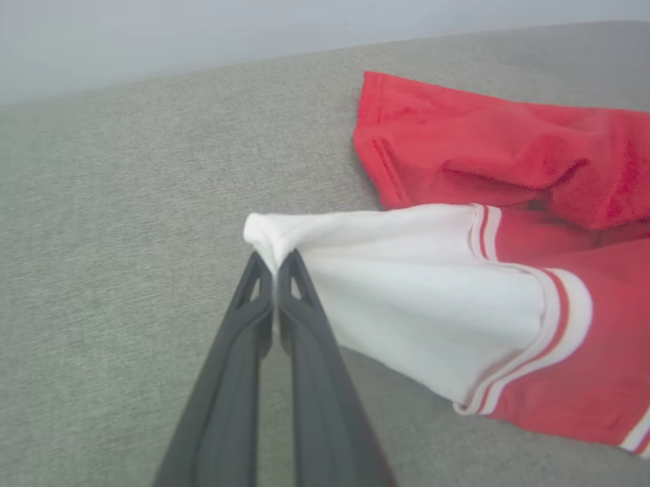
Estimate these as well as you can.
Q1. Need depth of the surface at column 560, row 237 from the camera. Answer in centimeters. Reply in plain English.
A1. The image puts the surface at column 560, row 237 at a depth of 19.8cm.

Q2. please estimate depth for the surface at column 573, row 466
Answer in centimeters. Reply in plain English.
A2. The camera's distance to the surface at column 573, row 466 comes out to 15.9cm.

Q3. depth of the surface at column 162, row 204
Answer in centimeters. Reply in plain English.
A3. The surface at column 162, row 204 appears at a camera distance of 19.9cm.

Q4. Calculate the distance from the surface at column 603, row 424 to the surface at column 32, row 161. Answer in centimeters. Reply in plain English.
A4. The surface at column 603, row 424 and the surface at column 32, row 161 sit about 37.0cm from each other.

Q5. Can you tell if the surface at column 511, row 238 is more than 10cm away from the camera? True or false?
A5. True

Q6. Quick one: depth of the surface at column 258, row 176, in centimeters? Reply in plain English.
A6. From the viewpoint of this photo, the surface at column 258, row 176 is 21.9cm away.

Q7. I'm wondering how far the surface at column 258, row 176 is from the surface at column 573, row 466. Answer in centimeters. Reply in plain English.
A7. The vector from the surface at column 573, row 466 to the surface at column 258, row 176 has a length of 22.4cm.

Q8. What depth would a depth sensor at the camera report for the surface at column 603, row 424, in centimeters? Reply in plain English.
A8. The z-distance from the camera to the surface at column 603, row 424 is 16.0cm.

